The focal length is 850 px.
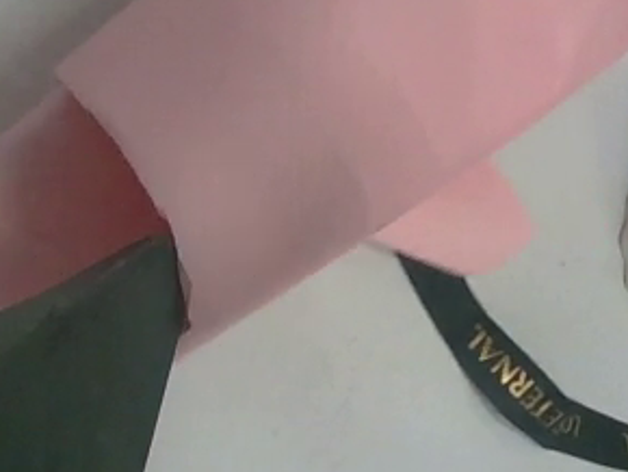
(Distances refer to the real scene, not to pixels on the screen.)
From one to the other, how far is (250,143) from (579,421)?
0.269 metres

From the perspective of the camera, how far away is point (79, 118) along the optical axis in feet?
0.681

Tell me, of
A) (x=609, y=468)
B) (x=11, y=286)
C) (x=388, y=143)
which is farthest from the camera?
(x=609, y=468)

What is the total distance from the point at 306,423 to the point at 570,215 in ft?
0.624

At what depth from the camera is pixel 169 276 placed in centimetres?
14.7

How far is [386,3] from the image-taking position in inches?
8.50

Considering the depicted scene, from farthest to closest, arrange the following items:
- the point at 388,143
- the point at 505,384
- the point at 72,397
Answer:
the point at 505,384, the point at 388,143, the point at 72,397

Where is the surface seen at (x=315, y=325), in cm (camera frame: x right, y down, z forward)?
(0.1, 2.9, 28.9)

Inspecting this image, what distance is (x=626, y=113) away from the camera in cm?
45.2

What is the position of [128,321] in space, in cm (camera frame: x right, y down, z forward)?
(-2.6, 1.2, 12.8)

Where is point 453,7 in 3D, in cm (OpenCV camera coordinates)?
(3.9, -6.4, 22.8)

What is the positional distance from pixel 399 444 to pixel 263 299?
128 millimetres

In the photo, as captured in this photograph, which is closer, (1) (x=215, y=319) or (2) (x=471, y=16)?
(1) (x=215, y=319)

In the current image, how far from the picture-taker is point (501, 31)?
0.239 m

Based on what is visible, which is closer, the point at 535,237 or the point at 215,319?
the point at 215,319

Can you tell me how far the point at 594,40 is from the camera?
0.926ft

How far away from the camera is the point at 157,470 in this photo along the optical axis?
0.247m

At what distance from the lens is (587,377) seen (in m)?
0.414

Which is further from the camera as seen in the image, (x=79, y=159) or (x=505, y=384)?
(x=505, y=384)

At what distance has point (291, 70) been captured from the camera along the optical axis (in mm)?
207

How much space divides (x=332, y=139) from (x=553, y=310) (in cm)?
21.8

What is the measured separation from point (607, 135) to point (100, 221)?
1.025 ft
